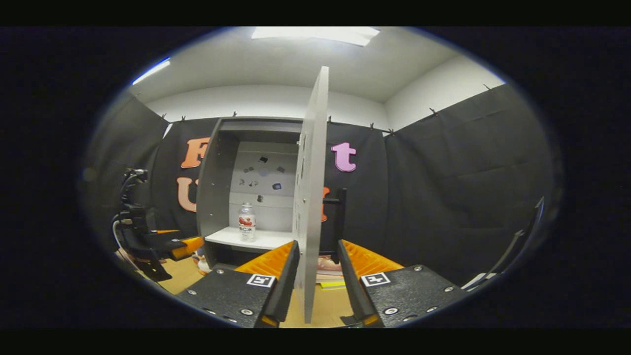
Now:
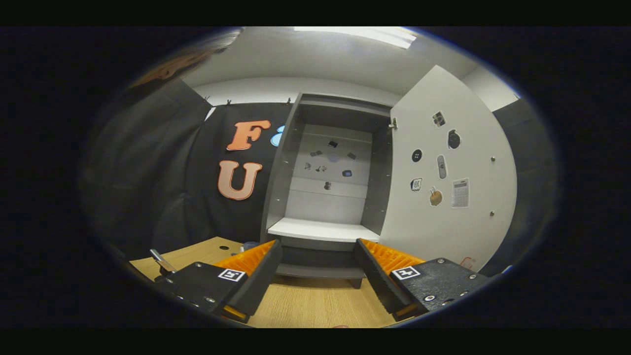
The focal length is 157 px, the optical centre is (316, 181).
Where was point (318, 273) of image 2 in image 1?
hidden
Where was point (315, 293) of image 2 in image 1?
hidden
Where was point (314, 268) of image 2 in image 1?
hidden
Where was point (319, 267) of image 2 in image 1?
hidden
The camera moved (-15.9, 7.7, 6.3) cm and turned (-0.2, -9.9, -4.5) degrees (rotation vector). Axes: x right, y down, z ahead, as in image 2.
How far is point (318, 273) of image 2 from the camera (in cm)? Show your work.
Same point in image 1: hidden, so can't triangulate
Depth ≈ 48.8 cm
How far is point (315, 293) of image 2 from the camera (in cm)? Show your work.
Same point in image 1: hidden, so can't triangulate
Depth ≈ 46.7 cm
